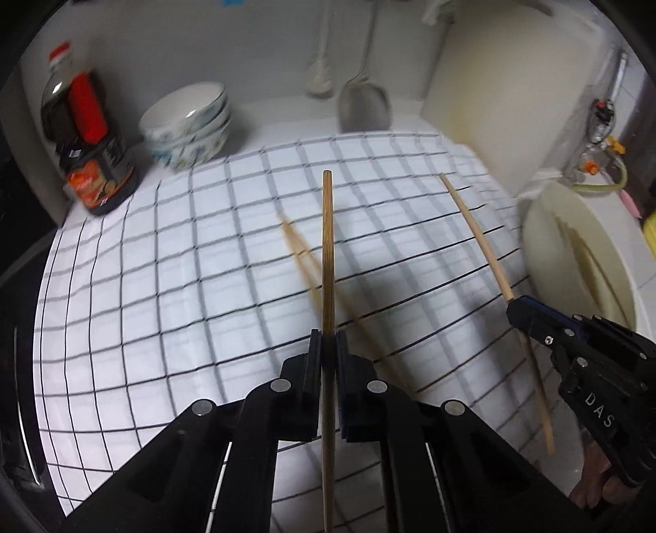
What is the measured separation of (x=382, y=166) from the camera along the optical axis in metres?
0.315

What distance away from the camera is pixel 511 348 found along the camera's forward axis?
20.3 centimetres

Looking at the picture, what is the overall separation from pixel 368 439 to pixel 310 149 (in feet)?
1.035

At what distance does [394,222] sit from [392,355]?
0.478 feet

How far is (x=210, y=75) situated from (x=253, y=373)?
390mm

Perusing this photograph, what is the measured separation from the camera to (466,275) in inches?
9.62

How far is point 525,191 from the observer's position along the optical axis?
0.333m

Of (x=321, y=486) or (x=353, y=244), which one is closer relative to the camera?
(x=321, y=486)

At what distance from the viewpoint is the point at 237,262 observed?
0.735 feet

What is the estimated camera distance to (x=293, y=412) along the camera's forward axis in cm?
7.0

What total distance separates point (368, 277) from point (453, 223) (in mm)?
143

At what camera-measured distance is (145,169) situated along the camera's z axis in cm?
28.9

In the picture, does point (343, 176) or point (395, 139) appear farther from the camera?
point (395, 139)

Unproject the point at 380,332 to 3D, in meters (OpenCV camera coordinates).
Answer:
(0.044, 0.049, 0.204)

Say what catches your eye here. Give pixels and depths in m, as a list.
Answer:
- checked cloth [172, 262]: 0.216 m

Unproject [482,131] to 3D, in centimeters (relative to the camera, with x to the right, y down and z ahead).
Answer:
(28.1, -25.9, 33.8)

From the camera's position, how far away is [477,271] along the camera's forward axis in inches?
9.77

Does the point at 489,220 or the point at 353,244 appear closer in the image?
the point at 353,244
